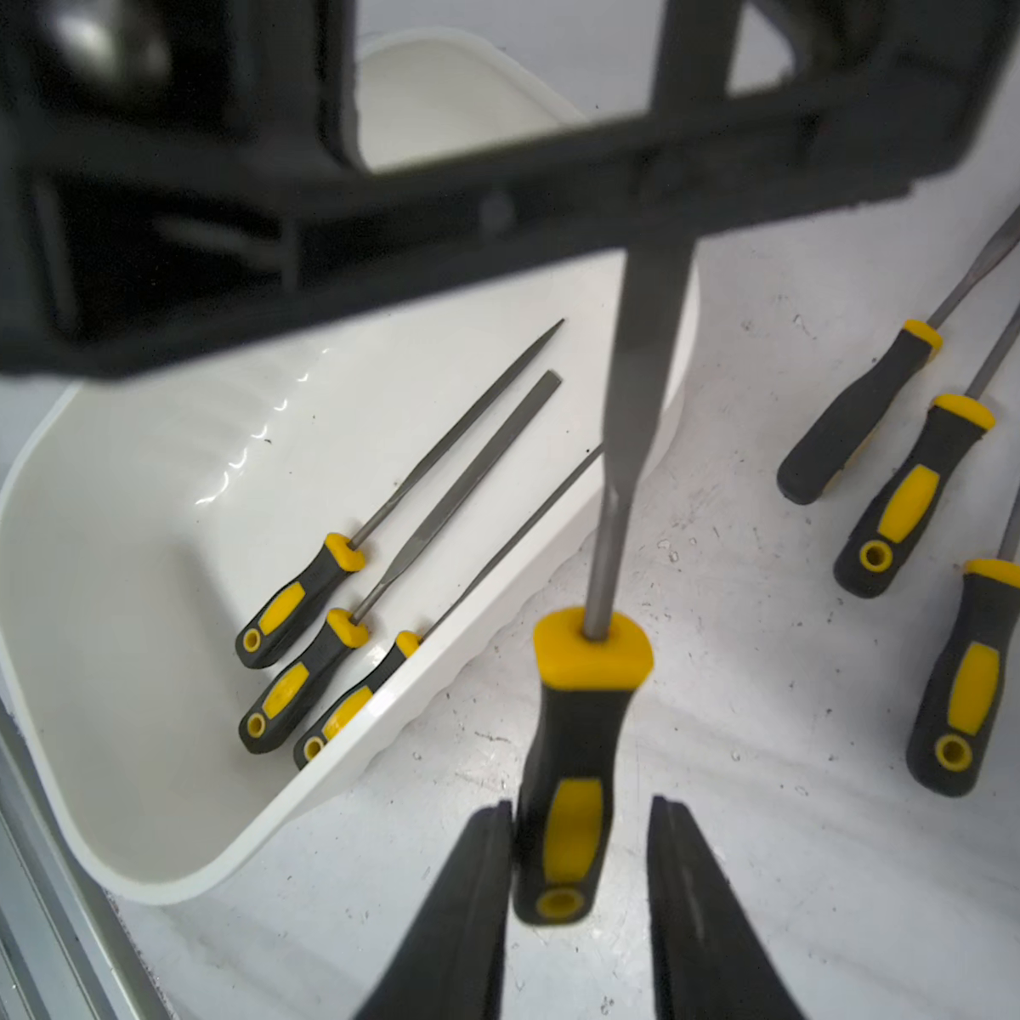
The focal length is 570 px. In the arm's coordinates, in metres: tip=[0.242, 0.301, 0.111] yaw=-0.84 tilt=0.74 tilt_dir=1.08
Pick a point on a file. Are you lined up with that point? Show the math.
File: pixel (580, 708)
Going straight down, the gripper lands at: (588, 835)
Offset right in the image ~ 0.004 m
Offset up in the image ~ 0.021 m
Image right, in the arm's axes = (cos(yaw), sin(yaw)) = (cos(-0.84), sin(-0.84)) = (0.667, -0.745)
Image up, in the arm's axes = (-sin(yaw), cos(yaw)) = (0.745, 0.667)
Move = offset right * image right + offset up * image up = 0.004 * (0.667, -0.745) + 0.021 * (0.745, 0.667) = (0.018, 0.011) m
Goal = tip + move = (0.242, 0.301) + (0.018, 0.011) = (0.260, 0.312) m
Length of the move = sqrt(0.018**2 + 0.011**2) = 0.021 m
Lined up (within 0.02 m)? 0.021 >= 0.02, so no
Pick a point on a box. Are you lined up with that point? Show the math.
Box: pixel (120, 575)
Going straight down, the gripper lands at: (588, 835)
Offset right in the image ~ -0.225 m
Offset up in the image ~ 0.055 m
Image right, in the arm's axes = (cos(yaw), sin(yaw)) = (cos(-0.84), sin(-0.84)) = (0.667, -0.745)
Image up, in the arm's axes = (-sin(yaw), cos(yaw)) = (0.745, 0.667)
Move = offset right * image right + offset up * image up = -0.225 * (0.667, -0.745) + 0.055 * (0.745, 0.667) = (-0.109, 0.204) m
Goal = tip + move = (0.242, 0.301) + (-0.109, 0.204) = (0.133, 0.505) m
Length of the move = sqrt((-0.109)**2 + 0.204**2) = 0.231 m
Lined up (within 0.02 m)? 0.231 >= 0.02, so no
